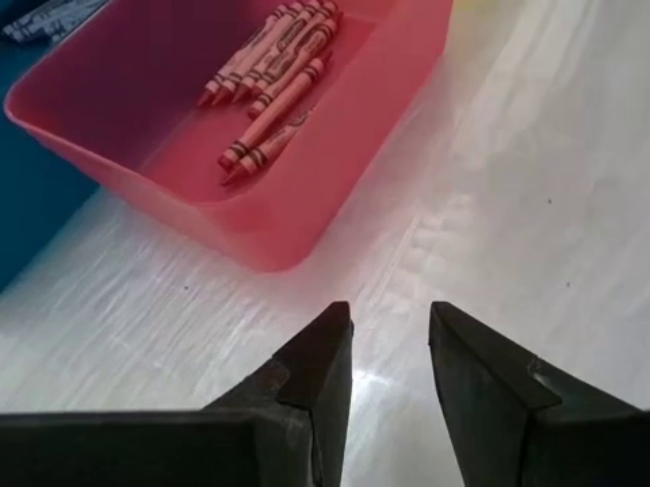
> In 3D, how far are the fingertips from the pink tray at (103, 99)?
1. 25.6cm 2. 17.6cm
2
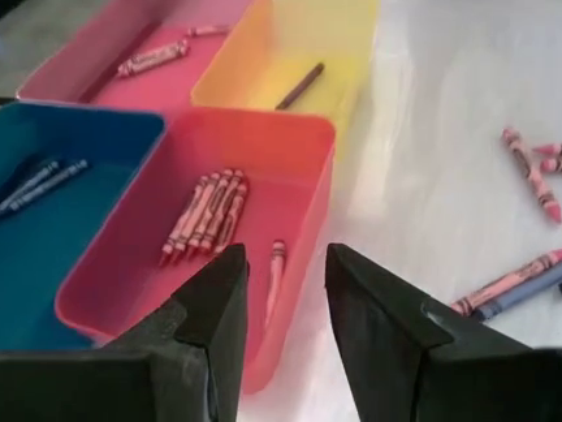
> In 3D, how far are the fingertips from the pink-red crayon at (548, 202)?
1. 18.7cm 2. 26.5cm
2
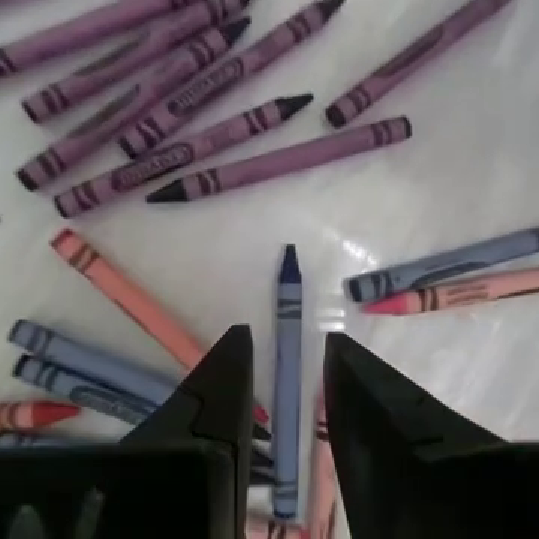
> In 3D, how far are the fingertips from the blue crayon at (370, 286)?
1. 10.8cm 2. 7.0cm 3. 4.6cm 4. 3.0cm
2
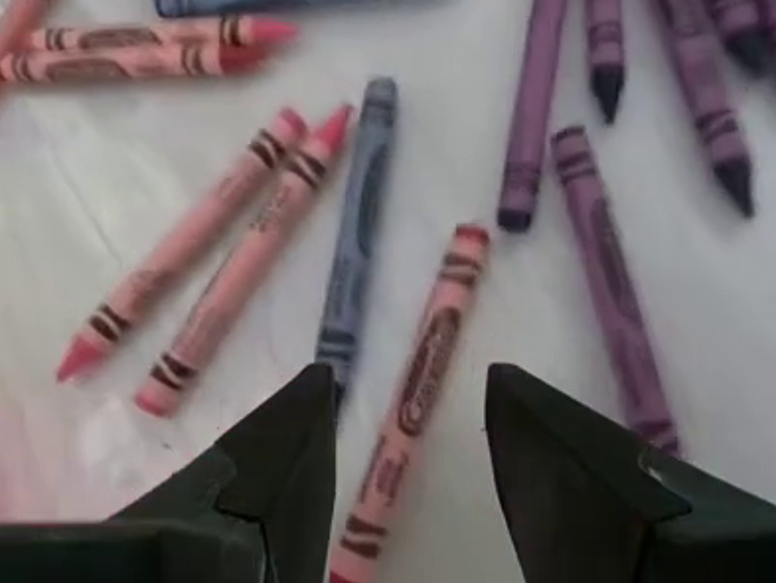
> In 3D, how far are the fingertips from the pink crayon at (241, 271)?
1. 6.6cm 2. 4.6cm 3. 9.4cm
1
